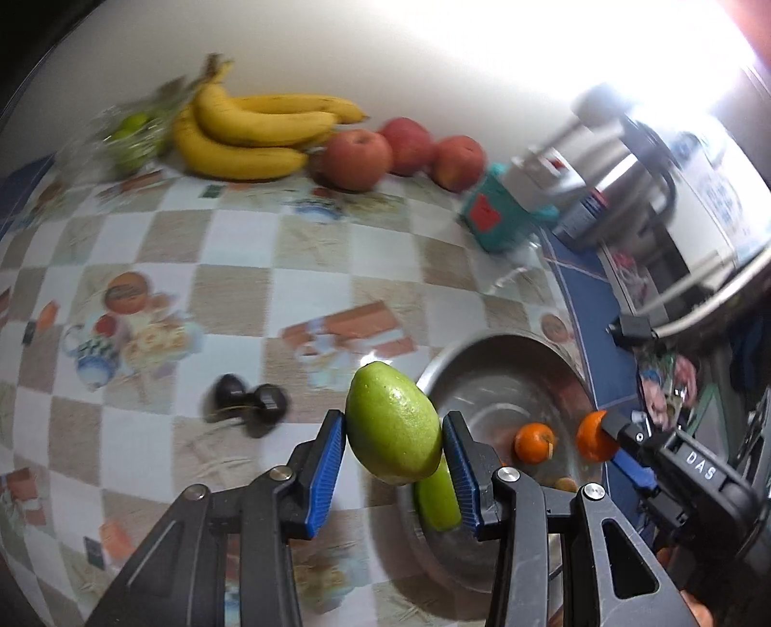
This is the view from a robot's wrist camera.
Is the green fruit at [392, 423] narrow enough for gripper fingers that max out at 21 mm? Answer yes or no.
no
to bring the steel bowl at [504, 382] to the green fruit at [392, 423], closer to camera or farther from camera?
closer
